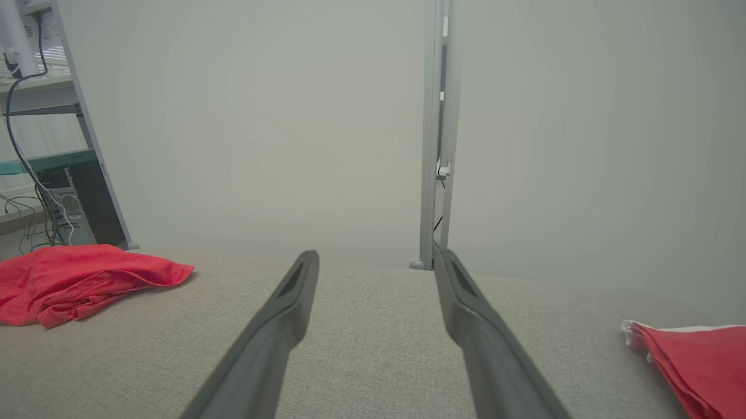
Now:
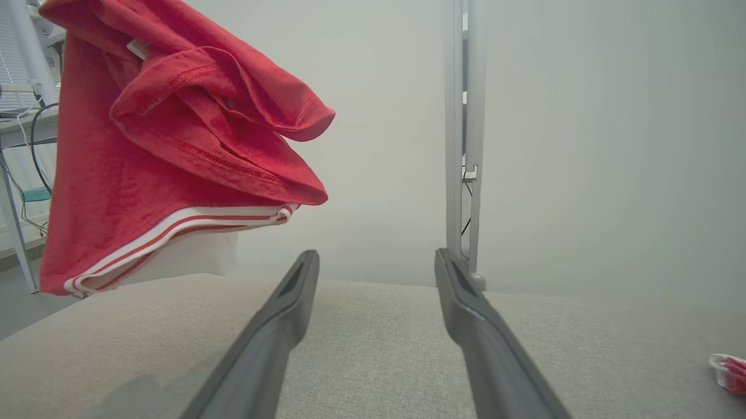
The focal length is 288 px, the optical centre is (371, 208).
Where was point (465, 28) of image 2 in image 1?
[445, 34]
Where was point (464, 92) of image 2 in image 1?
[441, 93]
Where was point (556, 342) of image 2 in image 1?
[501, 310]
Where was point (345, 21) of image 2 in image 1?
[335, 19]
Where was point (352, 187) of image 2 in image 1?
[334, 176]
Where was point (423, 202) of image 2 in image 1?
[400, 193]
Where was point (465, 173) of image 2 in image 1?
[439, 169]
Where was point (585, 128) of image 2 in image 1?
[545, 134]
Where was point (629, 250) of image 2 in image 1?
[577, 243]
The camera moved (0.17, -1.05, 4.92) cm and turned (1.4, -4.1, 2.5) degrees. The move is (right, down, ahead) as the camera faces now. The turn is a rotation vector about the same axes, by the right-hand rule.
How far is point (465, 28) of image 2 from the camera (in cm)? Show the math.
Match in image 1: (445, 34)
Lens distortion: small
With the camera's turn undone = (445, 34) rotated by (-1.4, 4.1, -2.5) degrees = (459, 37)
Shift in y = 37 - 28 = 9 px, too small to triangulate
Depth ≈ 54.2 cm
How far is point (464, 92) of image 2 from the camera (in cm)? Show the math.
Match in image 1: (441, 93)
Lens distortion: small
With the camera's turn undone = (441, 93) rotated by (-1.4, 4.1, -2.5) degrees = (457, 96)
Shift in x = 457 - 464 = -7 px, too small to triangulate
Depth ≈ 57.5 cm
